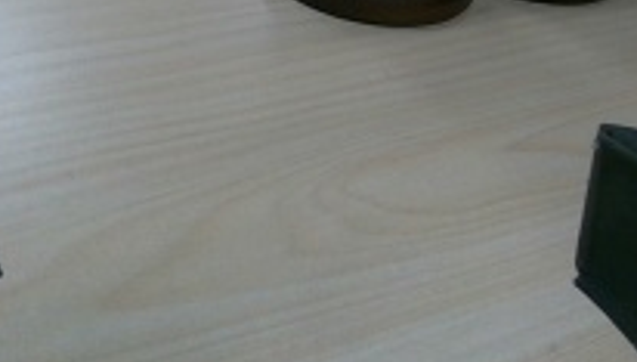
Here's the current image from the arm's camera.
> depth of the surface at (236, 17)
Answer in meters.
0.293 m or so.
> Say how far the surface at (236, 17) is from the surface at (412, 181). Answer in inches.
Roughly 4.5 in in a straight line.
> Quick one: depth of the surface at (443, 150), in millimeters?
It's about 249 mm away.
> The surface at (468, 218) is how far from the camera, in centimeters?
Maybe 22.6 cm.
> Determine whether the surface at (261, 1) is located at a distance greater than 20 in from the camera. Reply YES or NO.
NO.
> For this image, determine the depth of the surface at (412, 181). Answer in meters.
It's roughly 0.234 m from the lens.
